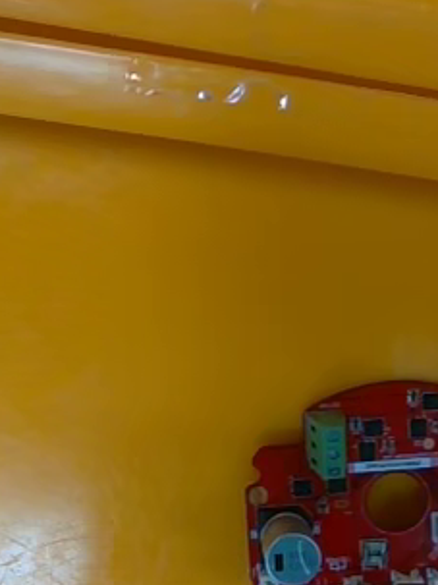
The camera sees the yellow bin near (33, 294) at a depth of 21.8 centimetres.
Of the pair the point at (406, 423) and the point at (288, 35), the one farther out is the point at (406, 423).
The point at (219, 427) sits 23.4 centimetres from the camera.
The point at (408, 58) lies at roughly 14.1 centimetres from the camera.
The camera sees the point at (134, 163) at a depth of 20.8 centimetres.
The point at (184, 282) is at a depth of 21.9 centimetres.
